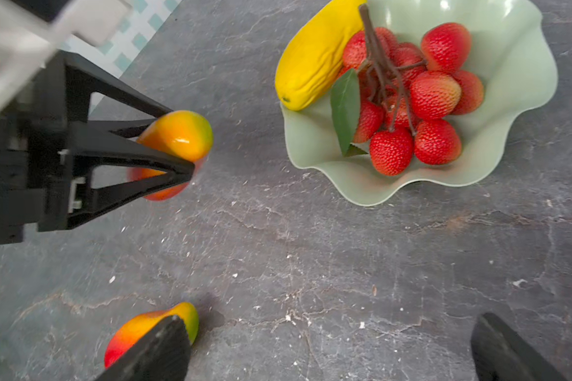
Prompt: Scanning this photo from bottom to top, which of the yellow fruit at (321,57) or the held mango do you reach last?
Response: The yellow fruit.

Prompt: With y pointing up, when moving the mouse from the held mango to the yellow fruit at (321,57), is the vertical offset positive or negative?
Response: Positive.

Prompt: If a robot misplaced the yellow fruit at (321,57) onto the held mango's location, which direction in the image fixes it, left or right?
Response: Right.

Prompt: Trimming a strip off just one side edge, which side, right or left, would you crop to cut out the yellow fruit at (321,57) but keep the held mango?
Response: Right.

